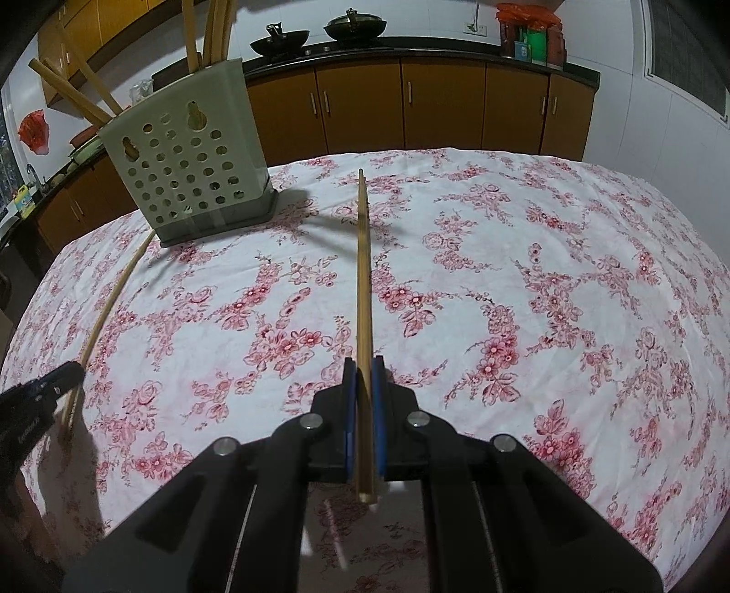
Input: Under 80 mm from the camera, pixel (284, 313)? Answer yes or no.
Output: No.
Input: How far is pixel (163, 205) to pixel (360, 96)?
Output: 1199 mm.
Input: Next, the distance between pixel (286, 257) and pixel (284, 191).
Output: 110 mm.
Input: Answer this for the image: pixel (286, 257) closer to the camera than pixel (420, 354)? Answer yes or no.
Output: No.
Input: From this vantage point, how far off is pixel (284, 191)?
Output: 267 mm.
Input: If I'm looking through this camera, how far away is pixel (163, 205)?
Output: 201 mm.
